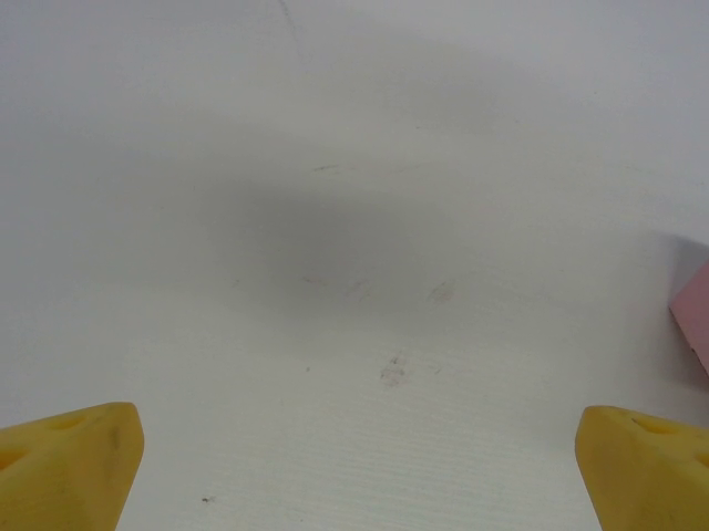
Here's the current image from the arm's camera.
How far is pixel column 454, row 513 from me, looking through this camera? Reply in plain English.
Pixel column 454, row 513 is at a depth of 210 mm.

What's the camera depth reading for pixel column 597, row 441? Reply in plain English.
The camera's distance to pixel column 597, row 441 comes out to 85 mm.

Estimate the camera's range to pixel column 26, row 252. Reply in plain English.
The camera sees pixel column 26, row 252 at a depth of 227 mm.

